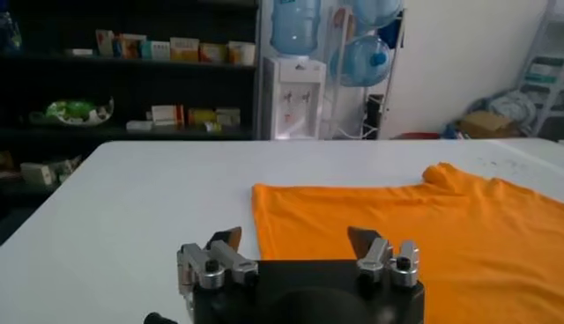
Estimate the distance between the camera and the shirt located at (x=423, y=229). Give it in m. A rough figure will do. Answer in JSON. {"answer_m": 0.41}
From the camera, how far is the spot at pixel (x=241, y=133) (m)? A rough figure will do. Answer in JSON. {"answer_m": 1.73}
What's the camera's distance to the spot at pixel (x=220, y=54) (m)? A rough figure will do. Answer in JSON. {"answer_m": 1.67}
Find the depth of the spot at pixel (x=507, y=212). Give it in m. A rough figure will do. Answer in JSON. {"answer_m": 0.47}
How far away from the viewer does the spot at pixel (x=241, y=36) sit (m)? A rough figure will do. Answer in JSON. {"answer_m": 1.74}
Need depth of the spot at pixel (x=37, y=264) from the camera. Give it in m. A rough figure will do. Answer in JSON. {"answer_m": 0.31}
